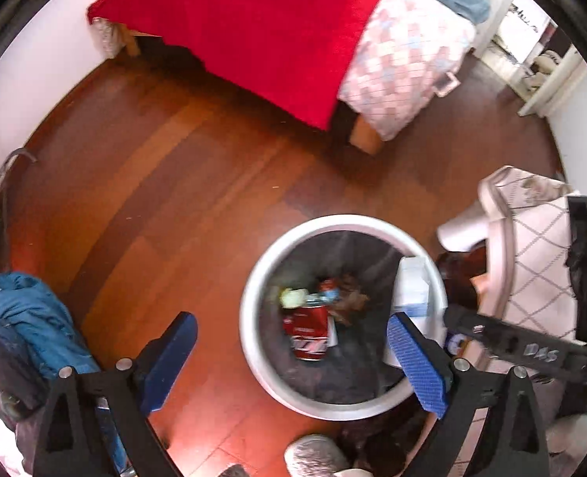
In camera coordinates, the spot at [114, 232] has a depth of 52.7 centimeters.
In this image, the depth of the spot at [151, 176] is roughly 58.3 centimeters.
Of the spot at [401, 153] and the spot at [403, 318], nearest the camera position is the spot at [403, 318].
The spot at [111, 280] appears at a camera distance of 48.9 centimeters.
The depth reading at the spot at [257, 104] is 68.1 centimeters.
